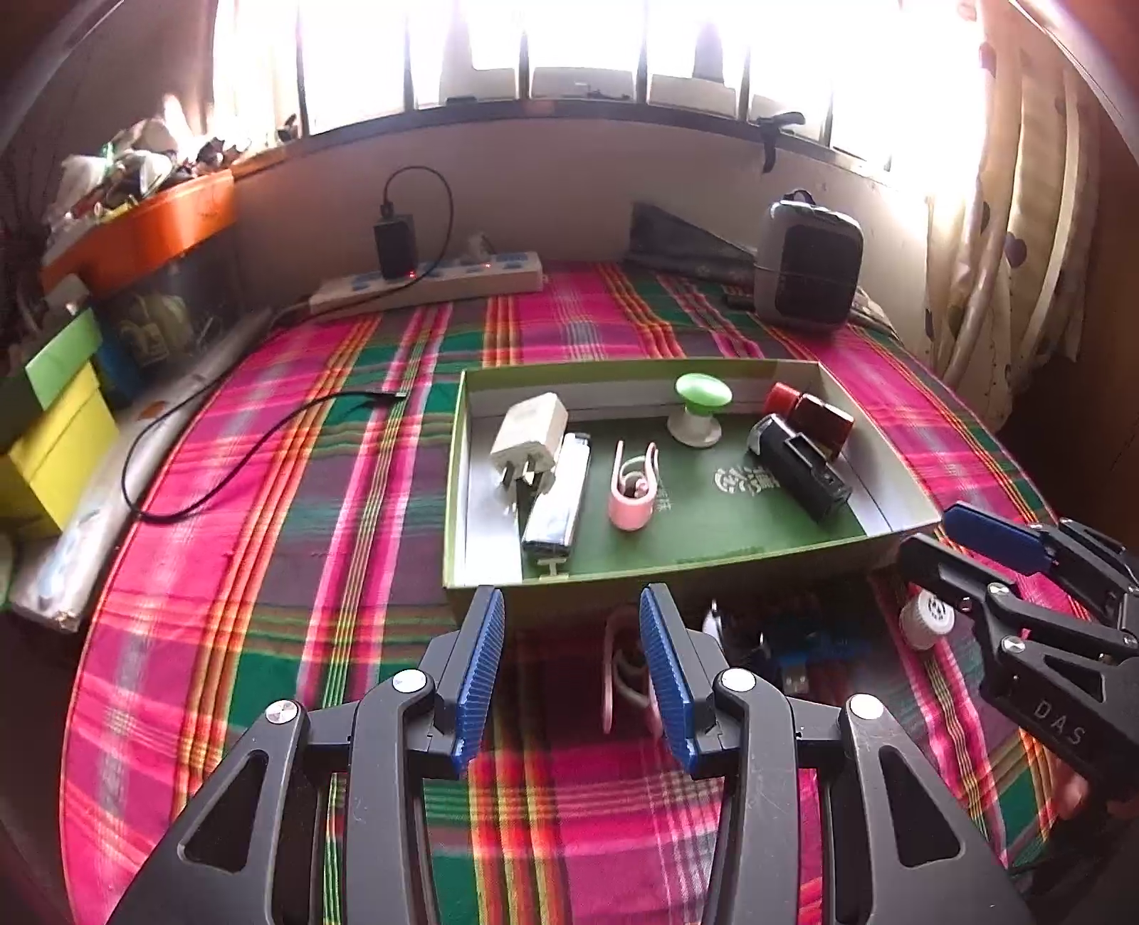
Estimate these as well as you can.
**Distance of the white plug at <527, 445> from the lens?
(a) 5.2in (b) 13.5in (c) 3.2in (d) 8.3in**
d

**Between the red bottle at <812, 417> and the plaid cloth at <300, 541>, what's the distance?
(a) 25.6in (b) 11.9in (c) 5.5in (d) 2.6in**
b

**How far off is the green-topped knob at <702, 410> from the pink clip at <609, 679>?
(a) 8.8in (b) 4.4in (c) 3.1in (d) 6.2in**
d

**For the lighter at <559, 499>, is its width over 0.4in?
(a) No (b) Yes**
b

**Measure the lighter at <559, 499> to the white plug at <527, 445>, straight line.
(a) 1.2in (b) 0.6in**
a

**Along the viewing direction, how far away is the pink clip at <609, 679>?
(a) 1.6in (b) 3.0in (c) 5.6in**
c

